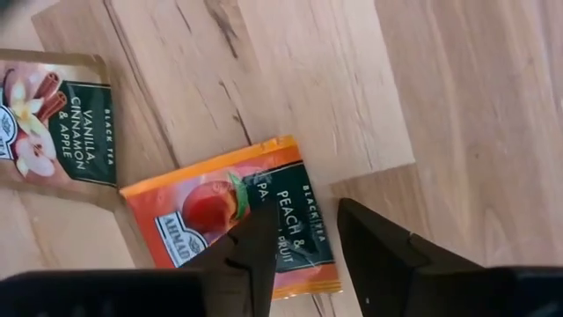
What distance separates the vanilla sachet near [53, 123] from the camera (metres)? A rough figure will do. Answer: 0.12
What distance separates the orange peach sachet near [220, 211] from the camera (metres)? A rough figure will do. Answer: 0.11
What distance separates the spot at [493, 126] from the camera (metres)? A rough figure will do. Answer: 0.09
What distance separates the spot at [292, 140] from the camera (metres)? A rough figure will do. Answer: 0.11
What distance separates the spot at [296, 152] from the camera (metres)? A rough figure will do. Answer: 0.11
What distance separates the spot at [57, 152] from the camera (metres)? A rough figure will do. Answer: 0.12
